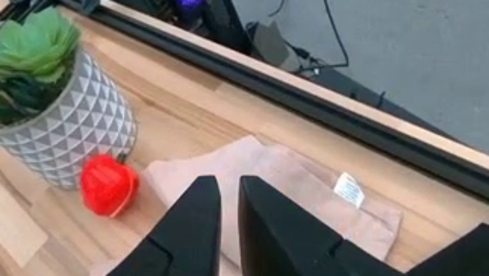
If only the right half of the picture were kept, would the potted plant be cropped out?

yes

If this image were displayed mirrored, would the part of the beige cloth seen at (367,223) show up on the left or right half?

left

